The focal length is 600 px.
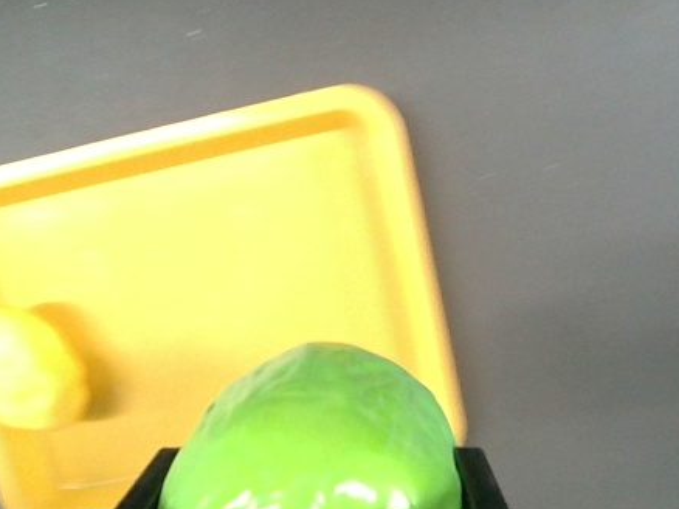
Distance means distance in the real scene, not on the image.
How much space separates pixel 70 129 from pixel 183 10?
0.11 m

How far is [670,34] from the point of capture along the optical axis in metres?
0.38

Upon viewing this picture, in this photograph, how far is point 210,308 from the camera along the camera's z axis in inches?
16.31

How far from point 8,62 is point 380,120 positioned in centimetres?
24.7

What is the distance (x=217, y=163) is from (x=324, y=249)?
0.297ft

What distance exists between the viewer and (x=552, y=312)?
0.41 metres

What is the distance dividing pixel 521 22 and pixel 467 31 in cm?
3.4

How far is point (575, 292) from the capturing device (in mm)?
403

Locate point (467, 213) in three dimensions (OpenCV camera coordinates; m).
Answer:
(0.085, -0.027, 0.399)

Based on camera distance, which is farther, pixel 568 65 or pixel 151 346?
pixel 151 346

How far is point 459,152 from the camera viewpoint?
1.289 ft

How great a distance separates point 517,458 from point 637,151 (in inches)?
8.91

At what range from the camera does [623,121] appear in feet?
1.26

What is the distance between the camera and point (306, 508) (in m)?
0.11

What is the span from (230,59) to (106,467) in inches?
11.90

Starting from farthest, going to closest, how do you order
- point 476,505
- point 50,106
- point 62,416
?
point 50,106, point 62,416, point 476,505

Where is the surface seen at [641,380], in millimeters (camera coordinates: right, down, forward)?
(210, 88, 410)

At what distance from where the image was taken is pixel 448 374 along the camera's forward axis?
396mm

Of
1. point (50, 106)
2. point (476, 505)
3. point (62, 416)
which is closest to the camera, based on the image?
point (476, 505)

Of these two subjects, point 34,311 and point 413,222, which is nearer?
point 413,222

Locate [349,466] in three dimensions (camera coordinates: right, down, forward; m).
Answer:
(0.002, 0.042, 0.117)

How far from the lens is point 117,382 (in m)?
0.42
